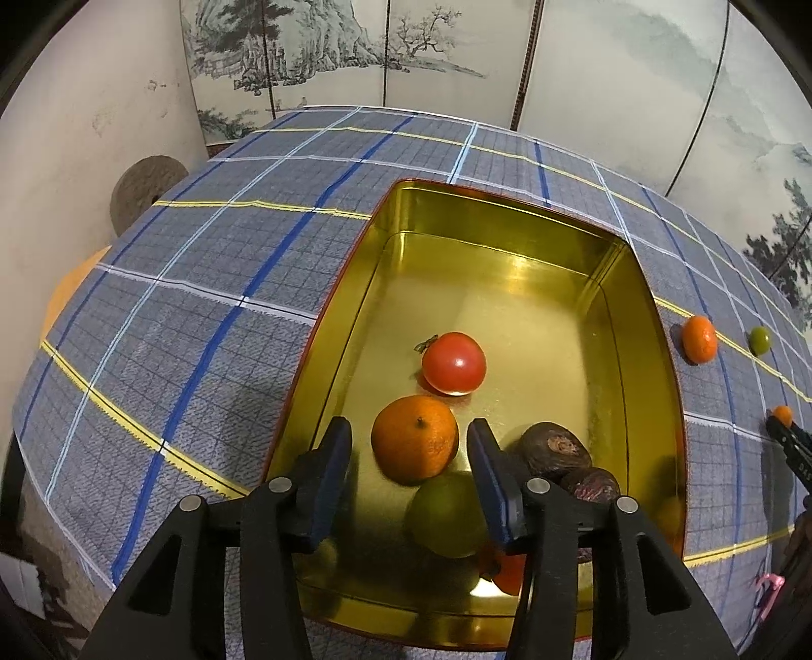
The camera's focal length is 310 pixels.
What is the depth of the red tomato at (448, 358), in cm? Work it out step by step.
Actual span ≈ 3.1 cm
Opposite edges: (432, 342), (477, 387)
Span in pixels = √((477 - 432)² + (387 - 342)²) = 64 px
Depth = focal length × actual span / span in pixels = 310 × 3.1 / 64 = 15.0 cm
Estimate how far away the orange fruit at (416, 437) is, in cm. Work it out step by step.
Actual span ≈ 3.6 cm
Opposite edges: (373, 453), (456, 423)
Span in pixels = √((456 - 373)² + (453 - 423)²) = 88 px
Depth = focal length × actual span / span in pixels = 310 × 3.6 / 88 = 12.7 cm
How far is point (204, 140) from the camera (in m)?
1.110
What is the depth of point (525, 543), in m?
0.061
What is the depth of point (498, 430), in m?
0.153
